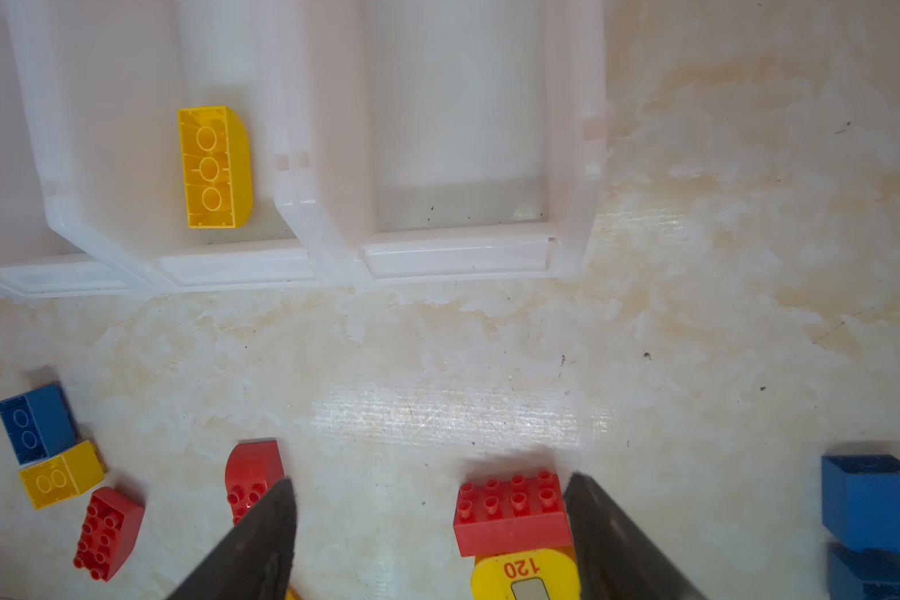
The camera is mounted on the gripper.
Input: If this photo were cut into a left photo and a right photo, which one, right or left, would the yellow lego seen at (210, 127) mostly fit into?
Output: Left
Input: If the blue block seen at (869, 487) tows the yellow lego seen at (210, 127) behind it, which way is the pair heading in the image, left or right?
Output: Right
